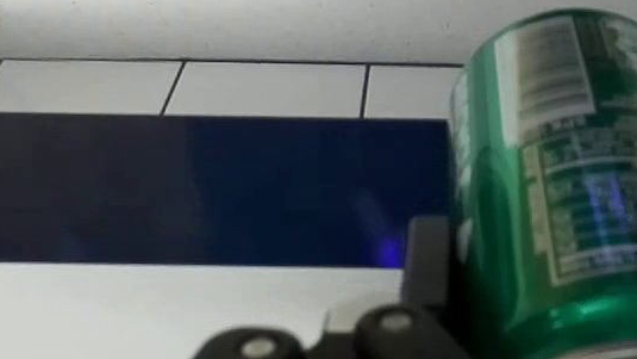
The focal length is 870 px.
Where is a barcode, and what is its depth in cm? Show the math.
Pixel: (551, 86)
Edge pixels: (514, 83), (585, 66)
Apparent size = √((585 - 514)² + (83 - 66)²) = 73 px
Real size ≈ 1.4 cm
Distance = focal length × real size / apparent size = 870 × 1.4 / 73 = 16.7 cm
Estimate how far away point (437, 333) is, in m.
0.12
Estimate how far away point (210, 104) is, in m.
0.90
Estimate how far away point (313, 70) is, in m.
0.95
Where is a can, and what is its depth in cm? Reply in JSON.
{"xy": [625, 307], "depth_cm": 12.4}
